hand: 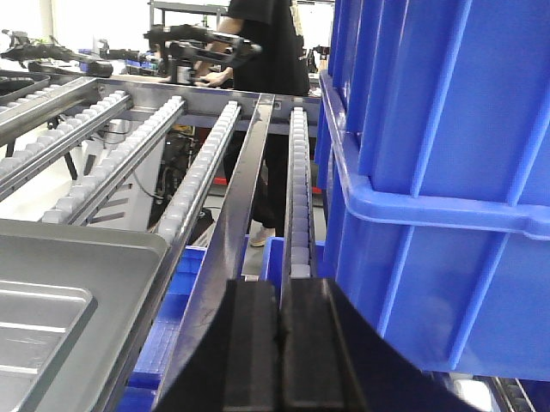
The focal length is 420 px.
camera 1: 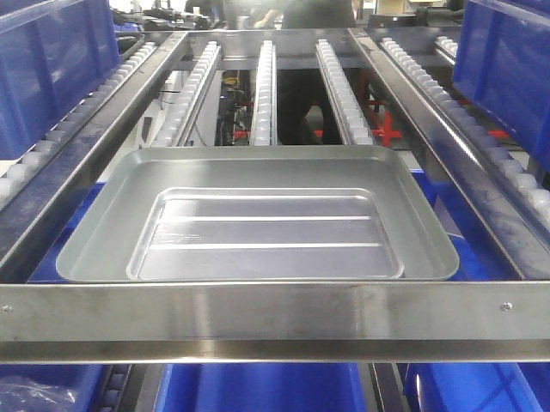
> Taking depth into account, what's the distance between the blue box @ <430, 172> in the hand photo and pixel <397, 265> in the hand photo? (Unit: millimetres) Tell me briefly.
My estimate is 79 millimeters.
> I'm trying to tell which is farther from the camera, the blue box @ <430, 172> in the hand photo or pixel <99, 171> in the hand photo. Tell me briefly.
It's pixel <99, 171> in the hand photo.
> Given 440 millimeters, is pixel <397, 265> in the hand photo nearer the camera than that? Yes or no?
Yes.
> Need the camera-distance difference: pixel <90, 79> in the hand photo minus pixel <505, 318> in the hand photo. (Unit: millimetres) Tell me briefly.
Around 747 millimeters deeper.
